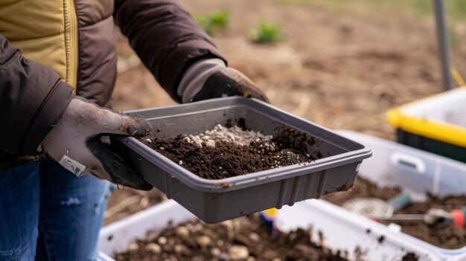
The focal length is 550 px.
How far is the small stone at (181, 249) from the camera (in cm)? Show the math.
Edge pixels: (174, 249), (189, 250)
Physical size ≈ 6.0 cm
Apparent size = √((189 − 174)² + (250 − 249)²) = 15 px
Distance from the camera = focal length × physical size / apparent size = 550 × 6.0 / 15 = 220.0 cm
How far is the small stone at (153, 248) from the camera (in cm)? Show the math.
Edge pixels: (146, 245), (161, 251)
Physical size ≈ 6.1 cm
Apparent size = √((161 − 146)² + (251 − 245)²) = 16 px
Distance from the camera = focal length × physical size / apparent size = 550 × 6.1 / 16 = 209.7 cm
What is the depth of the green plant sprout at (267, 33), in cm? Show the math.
Edge pixels: (248, 32), (283, 35)
Physical size ≈ 32.7 cm
Apparent size = √((283 − 248)² + (35 − 32)²) = 35 px
Distance from the camera = focal length × physical size / apparent size = 550 × 32.7 / 35 = 513.9 cm
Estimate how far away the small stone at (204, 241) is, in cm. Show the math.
Edge pixels: (196, 241), (211, 241)
Physical size ≈ 5.6 cm
Apparent size = 211 − 196 = 15 px
Distance from the camera = focal length × physical size / apparent size = 550 × 5.6 / 15 = 205.3 cm
